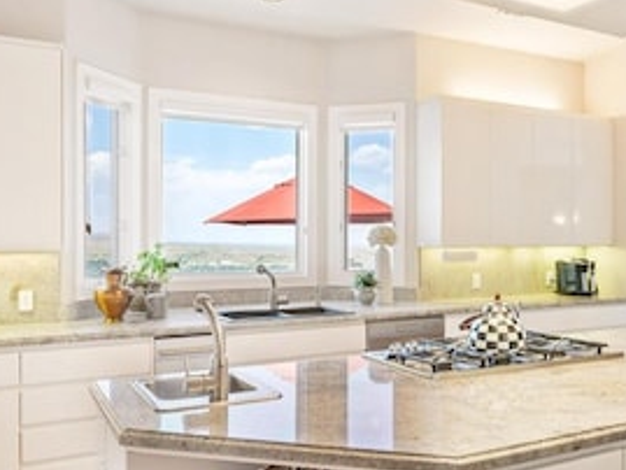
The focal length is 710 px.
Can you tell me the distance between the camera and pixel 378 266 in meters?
5.05

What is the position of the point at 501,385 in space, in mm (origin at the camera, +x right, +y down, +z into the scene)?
(626, 494, 2277)

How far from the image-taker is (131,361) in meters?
3.76

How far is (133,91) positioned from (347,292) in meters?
2.01

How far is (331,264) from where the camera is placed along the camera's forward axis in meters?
5.31

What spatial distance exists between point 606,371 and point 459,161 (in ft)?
8.80

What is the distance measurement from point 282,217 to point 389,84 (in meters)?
1.26

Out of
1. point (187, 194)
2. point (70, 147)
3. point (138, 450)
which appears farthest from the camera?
point (187, 194)

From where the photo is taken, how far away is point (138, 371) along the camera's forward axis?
149 inches

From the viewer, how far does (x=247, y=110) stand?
203 inches

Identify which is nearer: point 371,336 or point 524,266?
point 371,336

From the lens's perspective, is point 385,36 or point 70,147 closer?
point 70,147

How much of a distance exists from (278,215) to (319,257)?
45 cm

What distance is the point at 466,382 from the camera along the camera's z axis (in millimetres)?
2323

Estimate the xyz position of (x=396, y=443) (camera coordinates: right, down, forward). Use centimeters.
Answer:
(20, 49, 166)

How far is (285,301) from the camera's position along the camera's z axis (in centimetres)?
510

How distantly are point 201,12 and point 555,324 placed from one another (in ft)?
10.7

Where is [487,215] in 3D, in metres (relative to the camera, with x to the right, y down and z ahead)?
(1.29, -0.14, 5.05)

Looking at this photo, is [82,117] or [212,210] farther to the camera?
[212,210]

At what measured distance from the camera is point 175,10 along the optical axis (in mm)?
4744

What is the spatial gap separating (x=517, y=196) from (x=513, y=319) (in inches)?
104

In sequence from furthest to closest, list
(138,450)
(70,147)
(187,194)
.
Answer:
(187,194)
(70,147)
(138,450)

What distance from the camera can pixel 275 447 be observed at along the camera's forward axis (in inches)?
66.3
